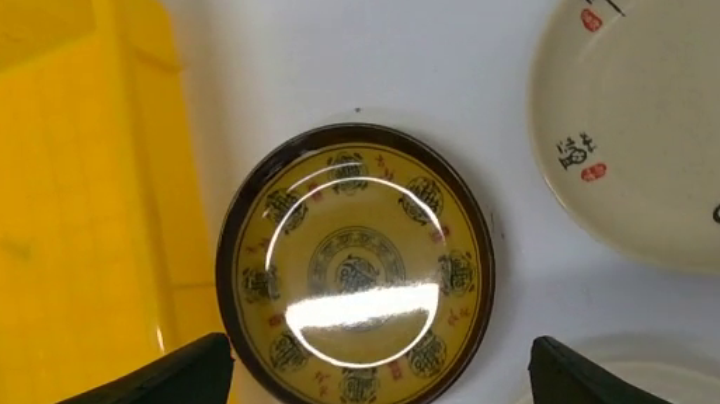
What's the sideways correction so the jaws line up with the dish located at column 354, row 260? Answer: 1.9 cm left, more or less.
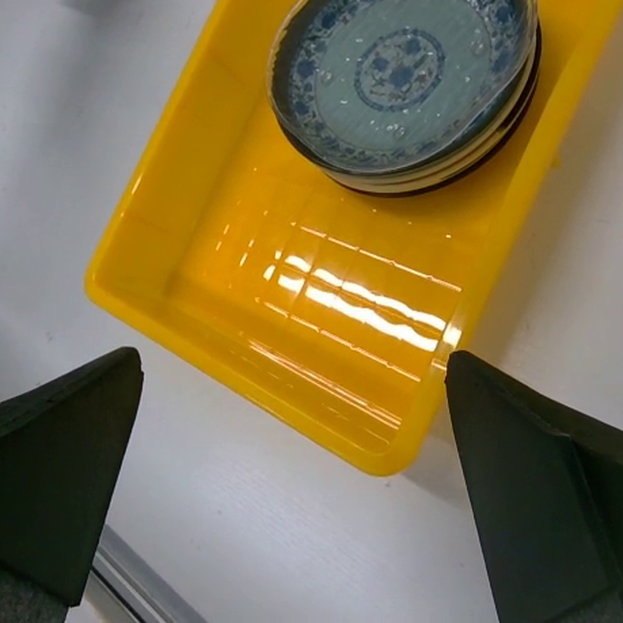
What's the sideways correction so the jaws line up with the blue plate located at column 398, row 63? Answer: 5.6 cm right, more or less.
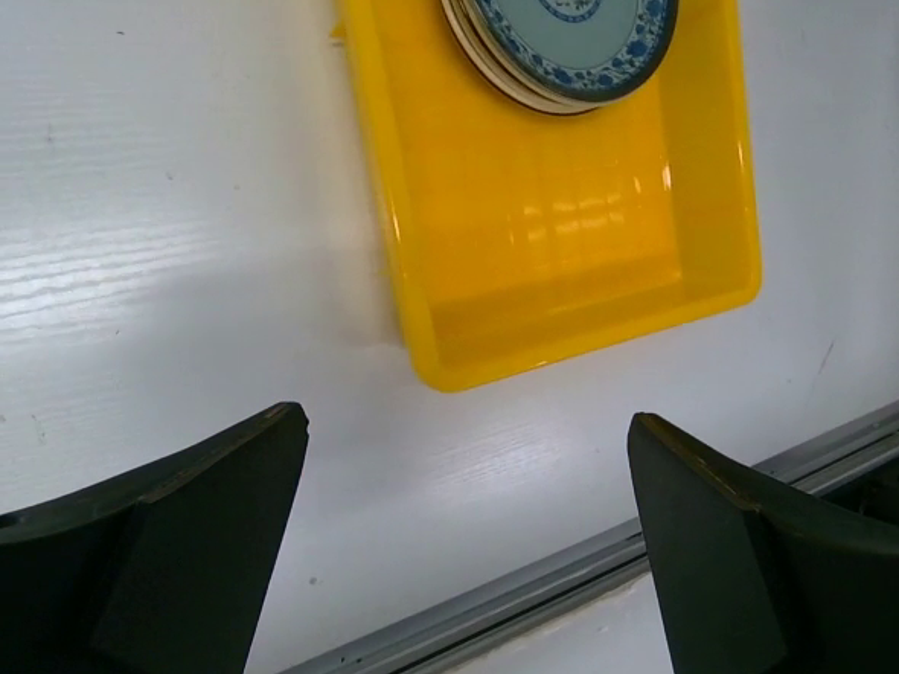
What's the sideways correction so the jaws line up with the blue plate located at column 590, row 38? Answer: 6.3 cm right, more or less.
